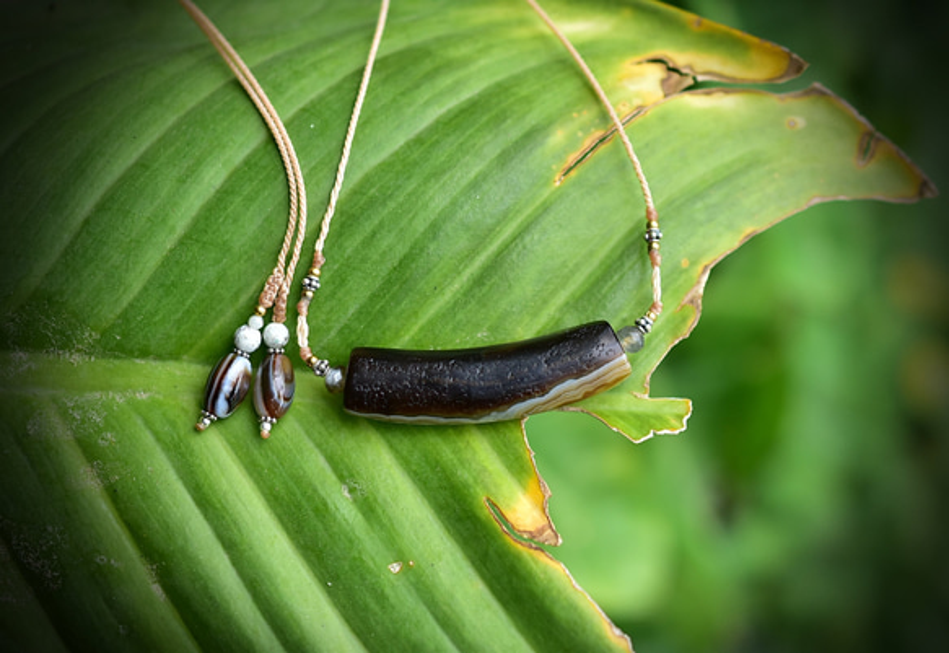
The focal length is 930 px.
Operator: What's the camera depth reading for the agate pendant at pixel (274, 390)?
Robot: About 7.5 in.
Operator: What's the camera depth reading for the striped agate bead at pixel (484, 376)?
Robot: About 7.6 in.
Operator: What's the camera depth reading for the black and white bead at pixel (231, 375)?
Robot: About 7.4 in.
Operator: Give your best guess for how wide the black and white bead at pixel (231, 375) is.
Robot: About 0.3 in.
Operator: What is the true 3D distance from the black and white bead at pixel (231, 375) to the agate pendant at pixel (274, 390)?
Robot: About 0.4 in.
Operator: So which is larger, the striped agate bead at pixel (484, 376) or else the black and white bead at pixel (231, 375)?
Robot: The striped agate bead.
Operator: What would you say the width of the striped agate bead at pixel (484, 376) is?
Robot: About 0.6 in.
